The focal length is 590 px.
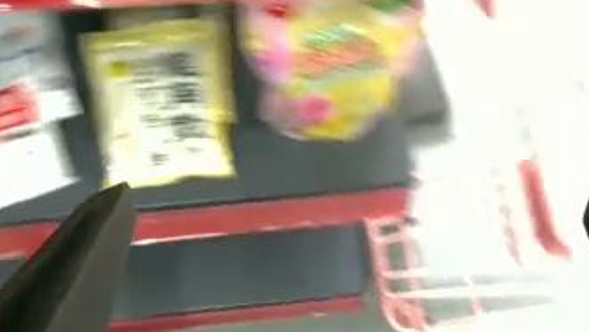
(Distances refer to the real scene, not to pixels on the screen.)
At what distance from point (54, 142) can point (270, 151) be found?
9.11 inches

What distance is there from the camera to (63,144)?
0.657m

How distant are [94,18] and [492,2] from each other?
0.444 meters

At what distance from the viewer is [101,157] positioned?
0.655 m

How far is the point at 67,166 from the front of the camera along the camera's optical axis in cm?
64.9

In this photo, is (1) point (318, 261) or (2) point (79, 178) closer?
(2) point (79, 178)

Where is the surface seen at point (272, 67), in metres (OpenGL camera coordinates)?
(-0.021, 0.092, -0.569)

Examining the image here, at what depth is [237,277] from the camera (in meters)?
1.008

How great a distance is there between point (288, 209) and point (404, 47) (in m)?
0.216

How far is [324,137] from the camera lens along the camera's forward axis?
0.670m

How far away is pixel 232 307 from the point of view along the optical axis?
99.6 centimetres

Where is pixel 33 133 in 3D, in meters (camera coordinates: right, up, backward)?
(-0.272, 0.032, -0.630)

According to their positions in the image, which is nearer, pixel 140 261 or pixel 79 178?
pixel 79 178

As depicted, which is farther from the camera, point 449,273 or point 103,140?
point 449,273

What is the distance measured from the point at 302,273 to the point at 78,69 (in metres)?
0.512

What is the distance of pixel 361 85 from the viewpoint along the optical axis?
60.0cm

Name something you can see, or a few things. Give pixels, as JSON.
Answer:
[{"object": "red wire basket", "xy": [460, 261]}]

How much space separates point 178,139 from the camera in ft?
2.118
